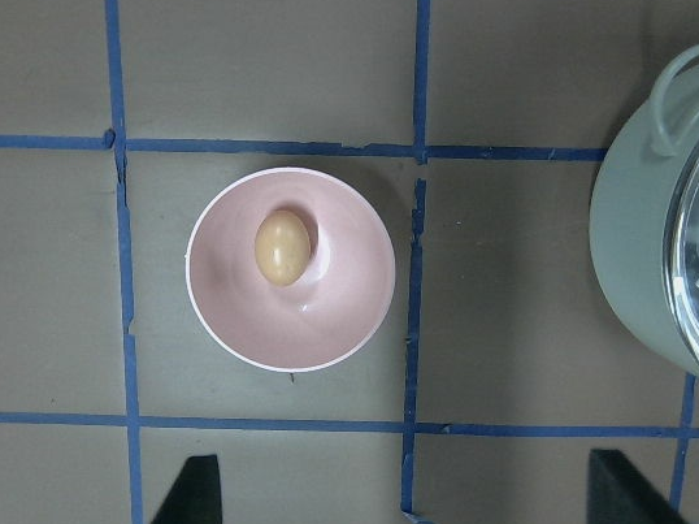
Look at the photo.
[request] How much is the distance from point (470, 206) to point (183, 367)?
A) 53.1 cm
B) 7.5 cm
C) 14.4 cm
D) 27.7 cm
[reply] D
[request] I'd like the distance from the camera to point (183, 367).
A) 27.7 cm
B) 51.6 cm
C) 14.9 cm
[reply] B
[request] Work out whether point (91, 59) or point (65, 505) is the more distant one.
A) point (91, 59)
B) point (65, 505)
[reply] B
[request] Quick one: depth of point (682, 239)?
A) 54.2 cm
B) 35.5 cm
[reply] B
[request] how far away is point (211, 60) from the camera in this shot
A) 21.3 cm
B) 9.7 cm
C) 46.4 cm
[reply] C
